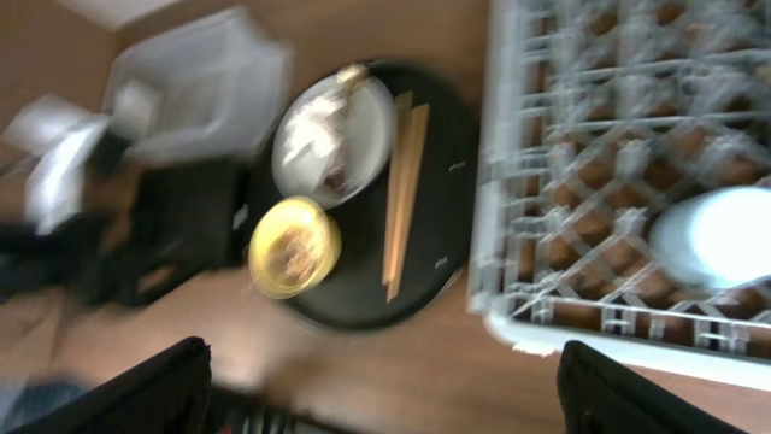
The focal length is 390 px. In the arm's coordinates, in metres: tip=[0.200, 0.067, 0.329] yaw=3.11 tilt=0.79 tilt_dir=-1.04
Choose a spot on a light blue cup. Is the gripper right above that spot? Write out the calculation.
Light blue cup: pixel (717, 235)
Where the gripper would land: (542, 316)
Error right in the image ≈ 0.121 m
Error up in the image ≈ 0.056 m
Image right, in the arm's axes = (cos(yaw), sin(yaw)) = (cos(3.11), sin(3.11)) = (-1.000, 0.032)
Image up, in the arm's axes = (-sin(yaw), cos(yaw)) = (-0.032, -1.000)
Move = error right · image right + error up · image up = 0.121 · (-1.000, 0.032) + 0.056 · (-0.032, -1.000) = (-0.123, -0.052) m
New position = tip + move = (0.200, 0.067) + (-0.123, -0.052) = (0.077, 0.015) m
Length of the move = √((-0.123)² + (-0.052)²) = 0.134 m
Lined up (within 0.02 m)? 0.134 ≥ 0.02, so no
